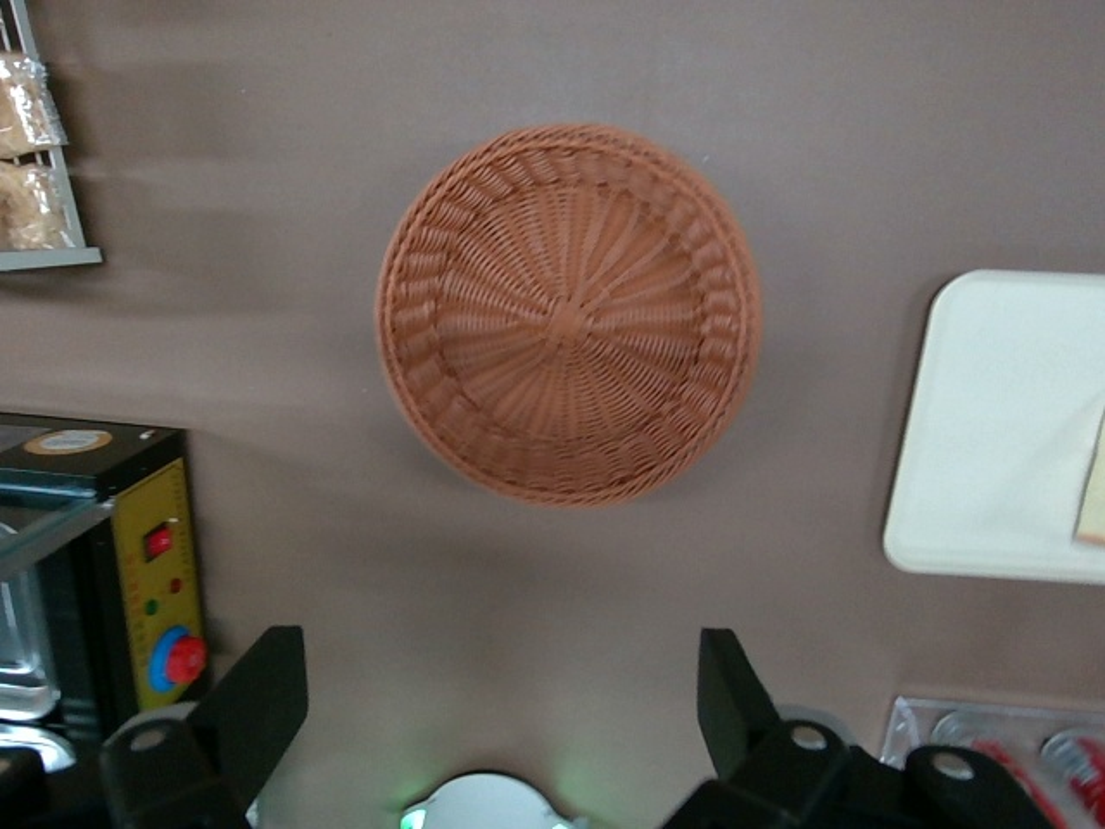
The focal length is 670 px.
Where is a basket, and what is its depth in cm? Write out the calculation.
Location: (570, 301)
Opposite edges: (434, 180), (704, 450)
Apparent span = sqrt((704 - 434)^2 + (450 - 180)^2) = 382 px
Physical span: about 28.6 cm
Depth = focal length * physical span / apparent span = 670 * 28.6 / 382 = 50.2 cm
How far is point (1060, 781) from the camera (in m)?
0.646
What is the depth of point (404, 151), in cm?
52.8
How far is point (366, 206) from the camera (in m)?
0.542
